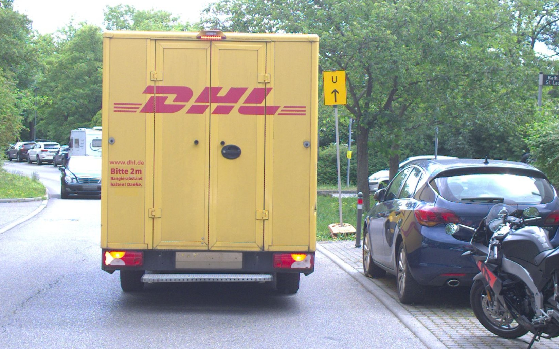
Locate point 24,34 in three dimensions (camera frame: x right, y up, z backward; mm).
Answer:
(-10491, 5711, -47765)

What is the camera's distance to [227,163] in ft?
35.9

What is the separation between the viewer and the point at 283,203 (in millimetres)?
10976

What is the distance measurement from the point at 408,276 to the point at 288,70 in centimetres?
259

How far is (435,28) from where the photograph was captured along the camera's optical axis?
23.9 m

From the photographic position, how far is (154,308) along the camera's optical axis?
37.4 feet

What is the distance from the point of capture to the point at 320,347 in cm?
943

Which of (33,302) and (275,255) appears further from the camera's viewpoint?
(33,302)

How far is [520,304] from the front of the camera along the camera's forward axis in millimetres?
9005

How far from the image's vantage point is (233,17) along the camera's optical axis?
83.2ft

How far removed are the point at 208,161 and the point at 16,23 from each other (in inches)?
1386

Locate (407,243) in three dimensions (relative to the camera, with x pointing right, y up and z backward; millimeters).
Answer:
(1324, -709, -12036)

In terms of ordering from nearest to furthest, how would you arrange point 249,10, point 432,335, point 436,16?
point 432,335 < point 436,16 < point 249,10

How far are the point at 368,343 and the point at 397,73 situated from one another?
1492 cm

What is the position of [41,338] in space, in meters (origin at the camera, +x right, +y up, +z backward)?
(-1.98, -1.36, -9.68)

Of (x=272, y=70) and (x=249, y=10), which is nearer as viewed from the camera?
(x=272, y=70)

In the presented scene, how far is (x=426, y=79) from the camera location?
2630 centimetres

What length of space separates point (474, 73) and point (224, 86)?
542 inches

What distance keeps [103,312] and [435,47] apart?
1423 centimetres

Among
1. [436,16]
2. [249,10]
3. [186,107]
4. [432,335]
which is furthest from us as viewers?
[249,10]

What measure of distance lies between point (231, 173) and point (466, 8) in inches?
552

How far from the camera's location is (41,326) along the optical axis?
1033 centimetres
